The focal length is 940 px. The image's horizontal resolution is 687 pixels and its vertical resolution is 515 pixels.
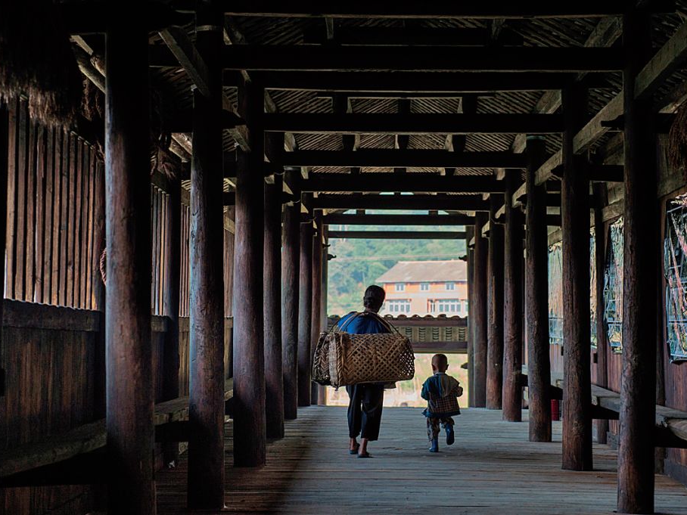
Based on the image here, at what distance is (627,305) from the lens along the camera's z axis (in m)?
6.23

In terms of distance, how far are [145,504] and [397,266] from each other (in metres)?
50.7

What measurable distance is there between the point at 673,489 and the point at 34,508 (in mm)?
4766

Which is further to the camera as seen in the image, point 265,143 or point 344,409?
point 344,409

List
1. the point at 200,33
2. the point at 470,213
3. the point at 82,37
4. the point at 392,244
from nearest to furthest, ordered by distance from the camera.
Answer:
the point at 82,37 < the point at 200,33 < the point at 470,213 < the point at 392,244

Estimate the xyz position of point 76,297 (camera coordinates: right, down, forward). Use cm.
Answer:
(-182, 27, 648)

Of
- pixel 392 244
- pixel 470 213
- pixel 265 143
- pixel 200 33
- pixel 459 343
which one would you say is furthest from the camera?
pixel 392 244

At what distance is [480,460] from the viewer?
8764 mm

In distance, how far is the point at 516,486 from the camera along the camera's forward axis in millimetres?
7379

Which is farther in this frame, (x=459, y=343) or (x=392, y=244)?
(x=392, y=244)

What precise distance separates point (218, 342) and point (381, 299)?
2.22 metres

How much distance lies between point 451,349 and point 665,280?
43.4 ft

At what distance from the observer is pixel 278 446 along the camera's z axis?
31.8 feet

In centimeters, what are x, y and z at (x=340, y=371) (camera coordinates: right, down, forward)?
(-3, 96, 793)

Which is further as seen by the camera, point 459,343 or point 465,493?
point 459,343

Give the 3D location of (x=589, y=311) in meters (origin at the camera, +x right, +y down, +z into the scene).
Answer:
(2.12, 0.46, 8.10)

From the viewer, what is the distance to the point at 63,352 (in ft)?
19.8

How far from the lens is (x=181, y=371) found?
9889 millimetres

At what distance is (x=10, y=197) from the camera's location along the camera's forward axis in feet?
17.7

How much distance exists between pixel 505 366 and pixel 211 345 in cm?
610

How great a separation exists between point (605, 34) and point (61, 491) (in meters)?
5.48

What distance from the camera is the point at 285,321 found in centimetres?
1211

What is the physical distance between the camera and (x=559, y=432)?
11.7 m
